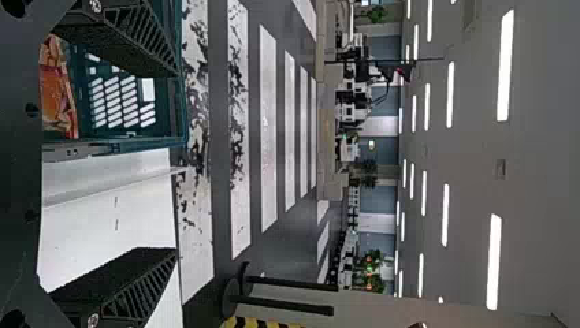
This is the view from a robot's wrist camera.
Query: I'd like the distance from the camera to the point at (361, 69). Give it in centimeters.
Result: 947.2 cm from the camera.
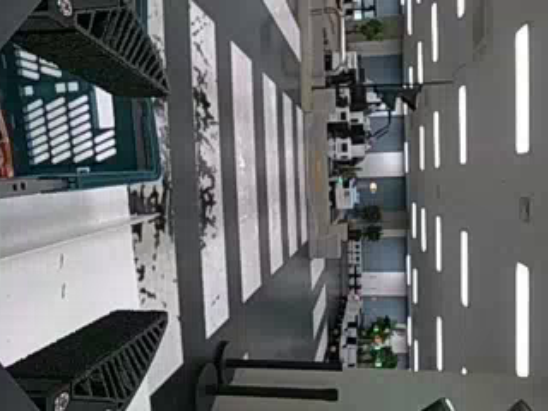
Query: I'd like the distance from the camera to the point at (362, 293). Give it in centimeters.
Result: 1382.4 cm from the camera.
